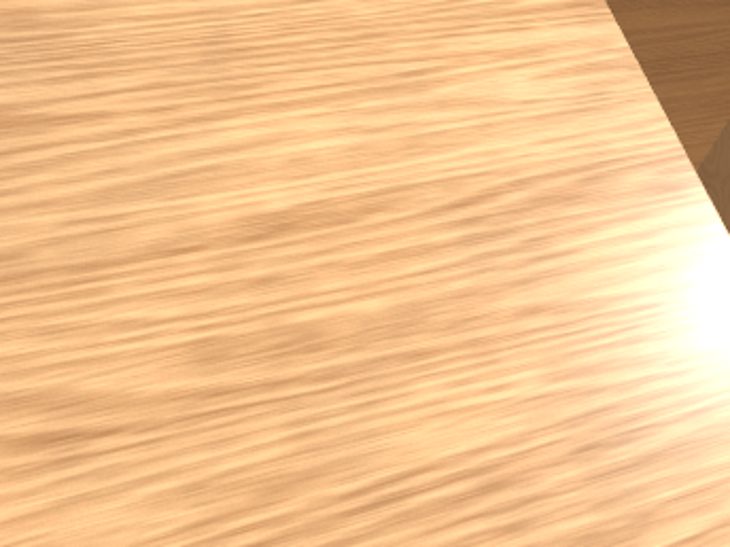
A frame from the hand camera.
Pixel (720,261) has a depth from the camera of 34.9 centimetres.
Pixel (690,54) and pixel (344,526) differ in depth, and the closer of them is pixel (344,526).
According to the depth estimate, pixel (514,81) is 38.8 centimetres from the camera.
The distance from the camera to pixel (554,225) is 35.2 centimetres.
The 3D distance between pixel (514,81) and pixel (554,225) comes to 7.4 centimetres.
